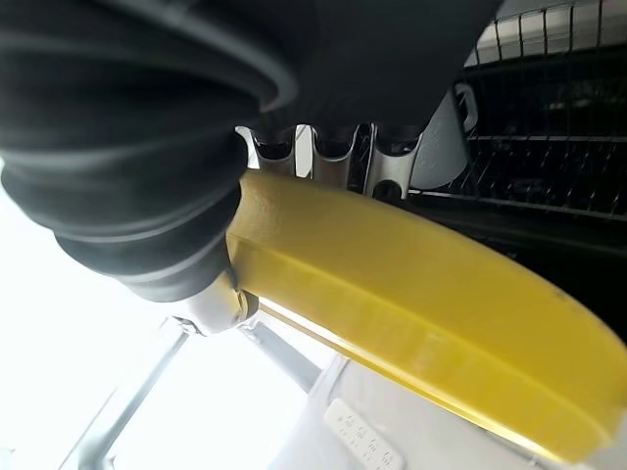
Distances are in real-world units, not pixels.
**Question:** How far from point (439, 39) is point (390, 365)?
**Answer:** About 8.9 centimetres.

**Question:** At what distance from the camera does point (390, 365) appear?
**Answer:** Approximately 10.1 centimetres.

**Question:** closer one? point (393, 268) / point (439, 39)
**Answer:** The closer one is point (439, 39).

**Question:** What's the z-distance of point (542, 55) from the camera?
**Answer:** Looks like 37.7 centimetres.

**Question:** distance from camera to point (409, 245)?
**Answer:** 9.5 centimetres from the camera.

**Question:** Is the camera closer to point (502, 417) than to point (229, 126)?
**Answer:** No

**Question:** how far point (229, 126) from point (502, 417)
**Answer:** Around 11.6 centimetres.

